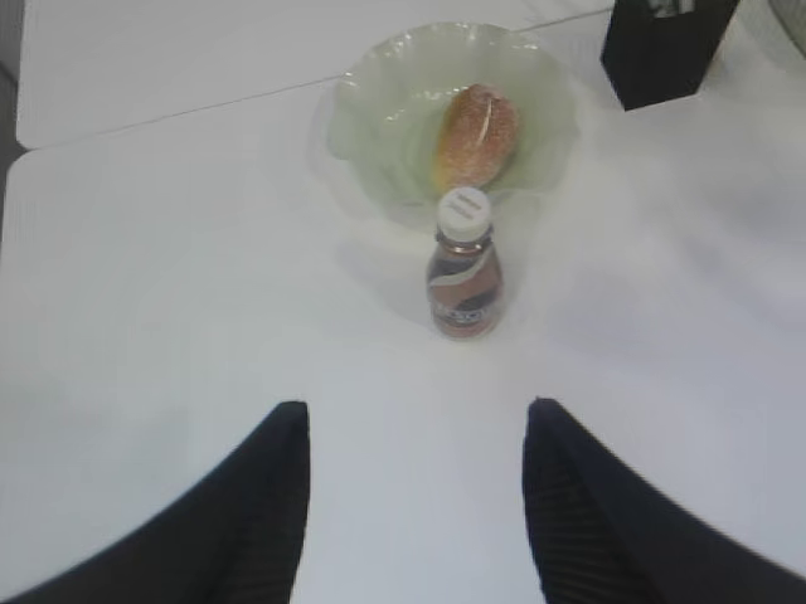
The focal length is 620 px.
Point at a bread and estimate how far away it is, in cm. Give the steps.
Position in the image: (475, 131)
Endpoints: (438, 134), (513, 147)
Apparent size = √((513 - 438)² + (147 - 134)²) = 76 px
Real size ≈ 6.7 cm
Distance from the camera = focal length × real size / apparent size = 620 × 6.7 / 76 = 54.7 cm
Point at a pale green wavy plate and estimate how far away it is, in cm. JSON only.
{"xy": [379, 95], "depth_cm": 59.6}
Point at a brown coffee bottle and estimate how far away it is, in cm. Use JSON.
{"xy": [467, 267], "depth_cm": 40.5}
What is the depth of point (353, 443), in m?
0.482
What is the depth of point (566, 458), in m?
0.094
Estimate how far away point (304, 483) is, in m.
0.114
